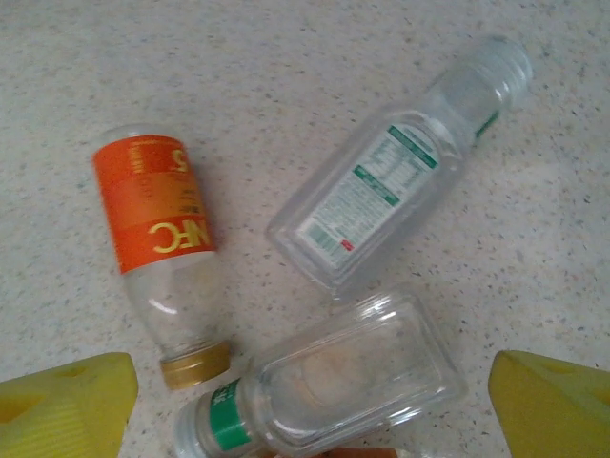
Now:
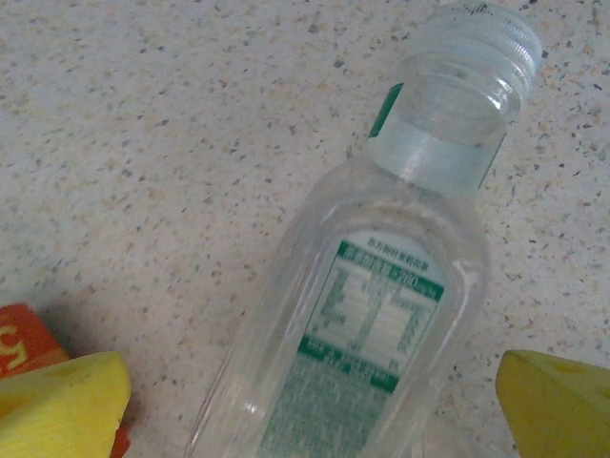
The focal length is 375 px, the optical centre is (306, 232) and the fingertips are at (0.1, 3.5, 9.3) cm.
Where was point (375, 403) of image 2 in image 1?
[384, 208]
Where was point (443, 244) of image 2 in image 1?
[443, 143]
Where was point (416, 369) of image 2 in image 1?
[411, 199]
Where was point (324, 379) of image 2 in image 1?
[361, 189]
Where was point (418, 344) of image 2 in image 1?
[415, 186]
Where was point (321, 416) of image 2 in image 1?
[354, 207]
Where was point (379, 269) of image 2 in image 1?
[407, 144]
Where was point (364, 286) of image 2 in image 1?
[396, 150]
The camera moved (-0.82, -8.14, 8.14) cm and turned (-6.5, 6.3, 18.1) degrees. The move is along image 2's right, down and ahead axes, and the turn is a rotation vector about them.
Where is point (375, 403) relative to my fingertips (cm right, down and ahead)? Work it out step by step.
Same point in image 1: (384, 208)
Lens distortion: small
With the camera's turn undone = (384, 208) rotated by (6.5, -6.3, -18.1) degrees = (325, 149)
Disparity in y = 149 - 403 = -254 px
Pixels from centre = 149 - 232 = -83 px
Depth = (focal length * move down - pixels from centre * move ahead) / disparity = (375 * (-8.14) - (-83) * 8.14) / (-254) = (-3052.5 - (-675.62)) / (-254) = -2376.88 / (-254) = 9.4 cm
Right of the camera = (x - centre x) * depth / focal length = (375 - 306) * 9.4 / 375 = 1.7 cm
Down from the camera = (y - centre y) * depth / focal length = (403 - 232) * 9.4 / 375 = 4.3 cm
Offset = (right, down, depth) - fingertips = (1.7, 4.3, 9.4) - (0.1, 3.5, 9.3) = (1.6, 0.8, 0.1) cm
If I closed now, would that point be between the fingertips? yes
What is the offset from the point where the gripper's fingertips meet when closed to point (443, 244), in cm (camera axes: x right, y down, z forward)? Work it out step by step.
Same point in image 1: (443, 143)
Lens distortion: small
With the camera's turn undone = (443, 143) rotated by (6.5, -6.3, -18.1) degrees = (362, 68)
Disparity in y = 68 - 244 = -176 px
Pixels from centre = 68 - 232 = -164 px
Depth = (focal length * move down - pixels from centre * move ahead) / disparity = (375 * (-8.14) - (-164) * 8.14) / (-176) = (-3052.5 - (-1334.96)) / (-176) = -1717.54 / (-176) = 9.8 cm
Right of the camera = (x - centre x) * depth / focal length = (443 - 306) * 9.8 / 375 = 3.6 cm
Down from the camera = (y - centre y) * depth / focal length = (244 - 232) * 9.8 / 375 = 0.3 cm
Offset = (right, down, depth) - fingertips = (3.6, 0.3, 9.8) - (0.1, 3.5, 9.3) = (3.5, -3.2, 0.5) cm
If I closed now, would that point be between the fingertips? no
